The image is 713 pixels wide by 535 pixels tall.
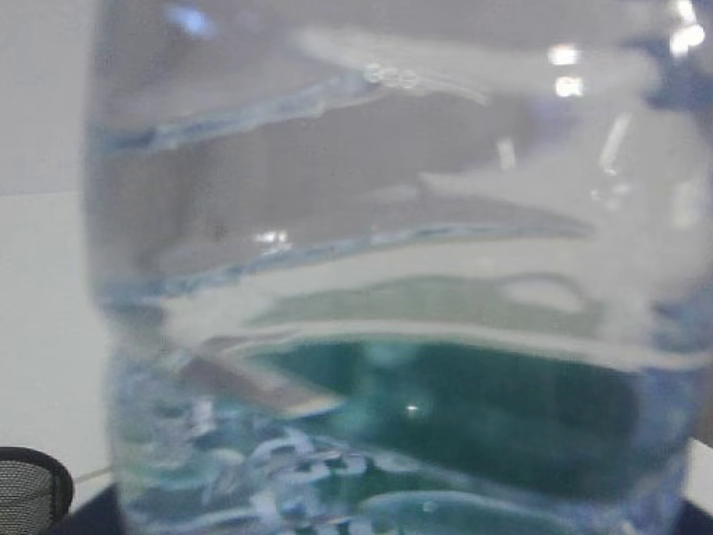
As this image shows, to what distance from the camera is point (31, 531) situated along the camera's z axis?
374 mm

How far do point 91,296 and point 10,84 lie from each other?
331 mm

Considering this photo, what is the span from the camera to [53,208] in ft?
3.167

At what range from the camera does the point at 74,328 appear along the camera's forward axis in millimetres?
695

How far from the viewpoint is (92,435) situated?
55.5cm

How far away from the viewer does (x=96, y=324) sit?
70.6 centimetres

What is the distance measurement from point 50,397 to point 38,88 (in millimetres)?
492

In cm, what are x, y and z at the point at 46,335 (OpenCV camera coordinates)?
(-29.8, 6.5, 67.4)

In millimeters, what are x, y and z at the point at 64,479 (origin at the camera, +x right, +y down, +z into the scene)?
(-153, 111, 370)

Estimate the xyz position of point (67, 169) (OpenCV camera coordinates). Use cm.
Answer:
(-40.8, -13.9, 98.3)

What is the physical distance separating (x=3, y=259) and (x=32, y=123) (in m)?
0.215

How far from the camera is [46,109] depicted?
92.4 centimetres

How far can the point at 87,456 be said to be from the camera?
0.532m

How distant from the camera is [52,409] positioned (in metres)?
0.576

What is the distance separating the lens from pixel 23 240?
859 millimetres
